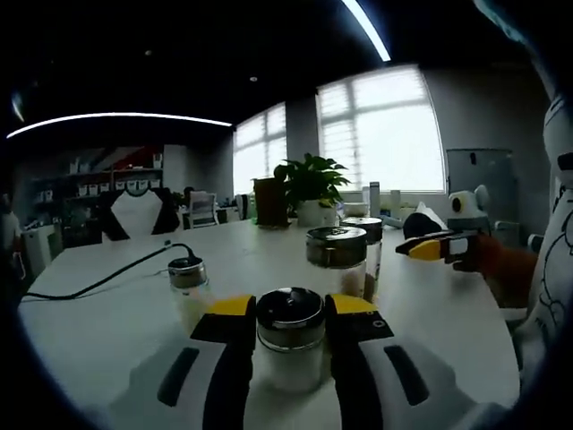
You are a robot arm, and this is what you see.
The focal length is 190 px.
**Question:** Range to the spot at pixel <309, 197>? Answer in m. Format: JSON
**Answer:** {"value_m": 0.94}

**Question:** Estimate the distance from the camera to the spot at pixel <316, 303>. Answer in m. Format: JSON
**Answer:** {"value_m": 0.11}

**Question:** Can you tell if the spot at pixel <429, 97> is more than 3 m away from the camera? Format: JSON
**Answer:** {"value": false}

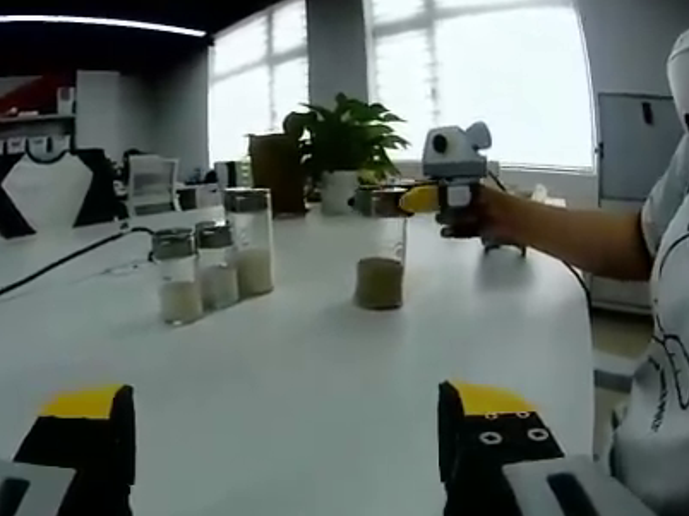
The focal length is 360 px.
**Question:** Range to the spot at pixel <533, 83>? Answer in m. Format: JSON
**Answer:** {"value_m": 1.99}

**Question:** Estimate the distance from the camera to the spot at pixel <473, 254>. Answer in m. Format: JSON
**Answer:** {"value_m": 0.61}

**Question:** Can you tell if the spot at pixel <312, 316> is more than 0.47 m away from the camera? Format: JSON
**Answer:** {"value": false}

